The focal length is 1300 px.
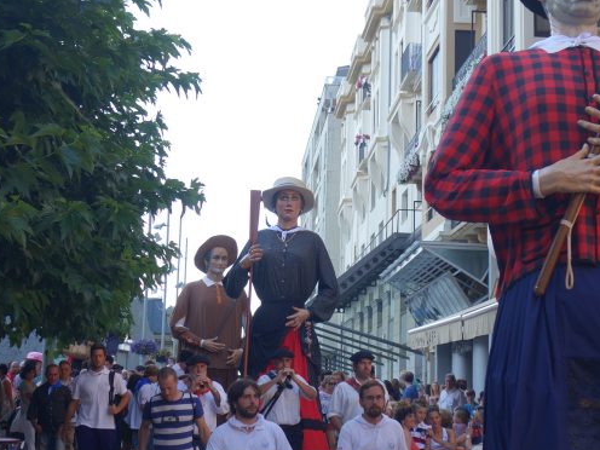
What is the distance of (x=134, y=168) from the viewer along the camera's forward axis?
13418 mm

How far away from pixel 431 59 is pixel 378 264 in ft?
26.2

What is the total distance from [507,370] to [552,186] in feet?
1.61

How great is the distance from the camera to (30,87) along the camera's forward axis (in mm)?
11233

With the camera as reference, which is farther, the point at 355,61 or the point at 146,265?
the point at 355,61

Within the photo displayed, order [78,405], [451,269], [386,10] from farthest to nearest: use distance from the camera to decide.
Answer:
[386,10] → [451,269] → [78,405]

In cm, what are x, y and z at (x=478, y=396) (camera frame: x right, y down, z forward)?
(405, 388, 2989)

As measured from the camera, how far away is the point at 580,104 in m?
3.55

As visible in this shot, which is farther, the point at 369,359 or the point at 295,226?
the point at 369,359

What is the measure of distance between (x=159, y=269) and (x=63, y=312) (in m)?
1.98

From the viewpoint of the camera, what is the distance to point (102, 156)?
11858 mm

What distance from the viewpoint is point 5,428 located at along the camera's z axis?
22148 mm

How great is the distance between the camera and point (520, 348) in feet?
11.1

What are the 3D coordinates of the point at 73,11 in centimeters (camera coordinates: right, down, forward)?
(-202, -190, 1154)

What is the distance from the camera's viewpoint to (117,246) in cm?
1252

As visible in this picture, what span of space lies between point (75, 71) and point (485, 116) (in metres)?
8.23

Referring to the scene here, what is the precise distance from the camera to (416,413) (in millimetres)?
17043

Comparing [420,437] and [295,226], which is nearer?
[295,226]

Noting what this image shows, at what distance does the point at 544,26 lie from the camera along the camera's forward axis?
2837 centimetres

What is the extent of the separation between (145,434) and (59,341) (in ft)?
6.99

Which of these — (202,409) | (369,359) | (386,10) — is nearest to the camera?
(202,409)

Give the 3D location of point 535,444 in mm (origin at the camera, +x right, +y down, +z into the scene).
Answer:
(584, 544, 3273)

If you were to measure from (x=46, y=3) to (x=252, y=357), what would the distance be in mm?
3847
